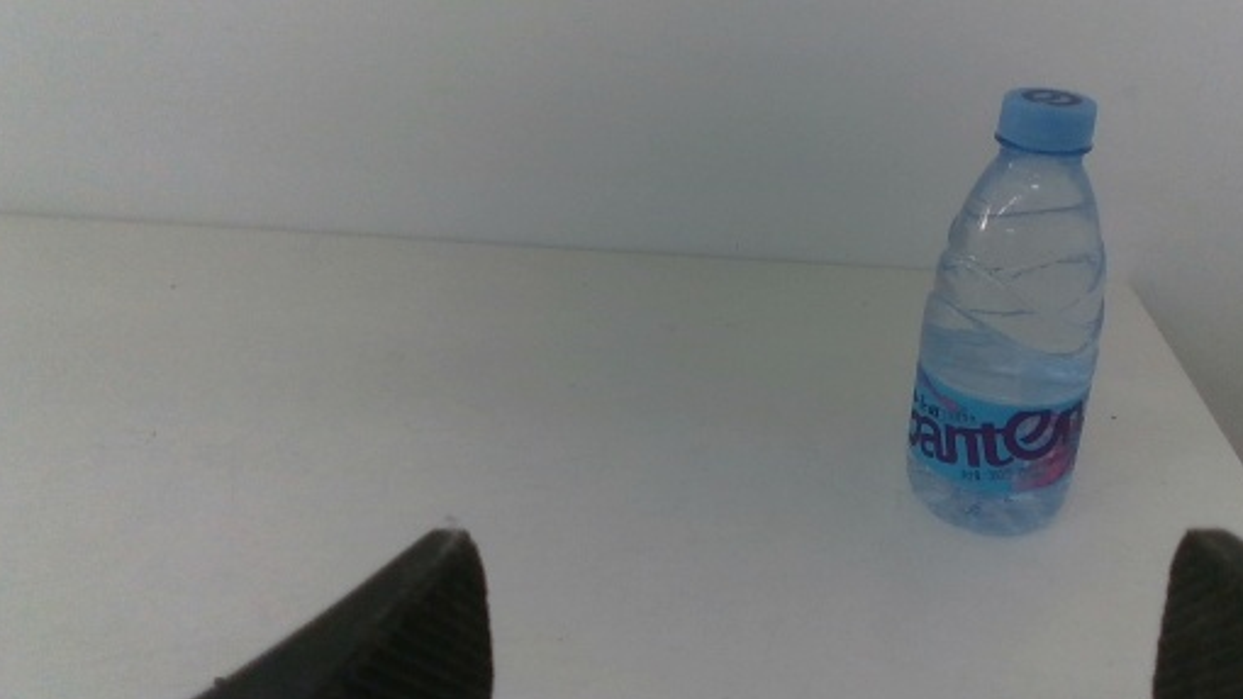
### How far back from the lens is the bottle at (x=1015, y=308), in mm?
371 mm.

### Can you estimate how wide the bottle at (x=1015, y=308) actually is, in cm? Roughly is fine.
6 cm.

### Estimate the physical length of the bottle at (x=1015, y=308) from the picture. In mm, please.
161 mm.

